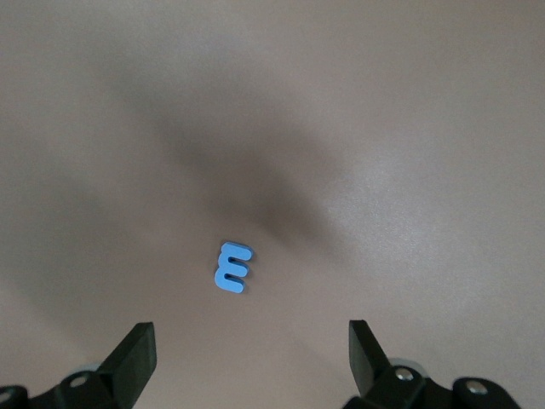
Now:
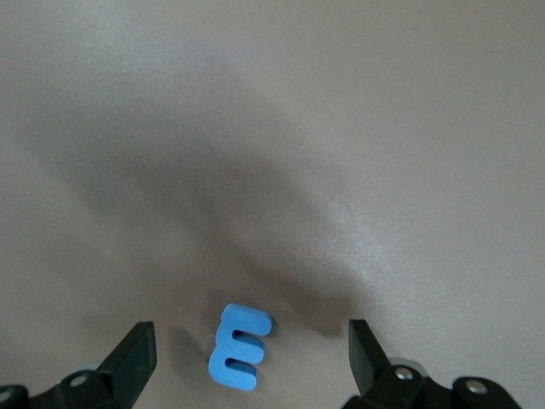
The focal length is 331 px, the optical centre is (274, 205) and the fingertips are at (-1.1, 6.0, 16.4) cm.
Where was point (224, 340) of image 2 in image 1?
[223, 263]
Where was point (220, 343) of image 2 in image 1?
[221, 265]
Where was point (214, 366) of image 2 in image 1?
[217, 278]
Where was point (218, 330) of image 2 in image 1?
[219, 257]
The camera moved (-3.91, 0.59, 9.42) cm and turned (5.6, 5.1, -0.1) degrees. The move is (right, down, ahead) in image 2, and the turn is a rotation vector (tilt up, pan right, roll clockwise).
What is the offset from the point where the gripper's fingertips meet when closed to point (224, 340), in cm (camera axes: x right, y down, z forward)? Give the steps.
Match in image 1: (223, 263)
Lens distortion: small
Without the rotation = (223, 263) rotated by (-5.6, -5.1, 0.1) degrees = (191, 298)
Parallax in y = 298 - 340 = -42 px
Pixels from centre = 298 - 205 = 93 px
Depth = (focal length × move down - pixels from centre × move ahead) / parallax = (331 × 0.59 - 93 × 9.42) / (-42) = (195.29 - 876.06) / (-42) = -680.77 / (-42) = 16.2 cm
Right of the camera = (x - centre x) × depth / focal length = (224 - 274) × 16.2 / 331 = -2.4 cm
Down from the camera = (y - centre y) × depth / focal length = (340 - 205) × 16.2 / 331 = 6.6 cm
Offset = (right, down, depth) - fingertips = (-2.4, 6.6, 16.2) - (-1.1, 6.0, 16.4) = (-1.3, 0.6, -0.2) cm
Between the fingers? yes
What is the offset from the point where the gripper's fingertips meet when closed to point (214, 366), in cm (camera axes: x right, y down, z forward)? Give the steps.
Match in image 1: (217, 278)
Lens distortion: small
Without the rotation = (217, 278) rotated by (-5.6, -5.1, 0.1) degrees = (184, 315)
Parallax in y = 315 - 366 = -51 px
Pixels from centre = 315 - 205 = 110 px
Depth = (focal length × move down - pixels from centre × move ahead) / parallax = (331 × 0.59 - 110 × 9.42) / (-51) = (195.29 - 1036.2) / (-51) = -840.91 / (-51) = 16.5 cm
Right of the camera = (x - centre x) × depth / focal length = (214 - 274) × 16.5 / 331 = -3.0 cm
Down from the camera = (y - centre y) × depth / focal length = (366 - 205) × 16.5 / 331 = 8.0 cm
Offset = (right, down, depth) - fingertips = (-3.0, 8.0, 16.5) - (-1.1, 6.0, 16.4) = (-1.9, 2.0, 0.1) cm
Between the fingers? no
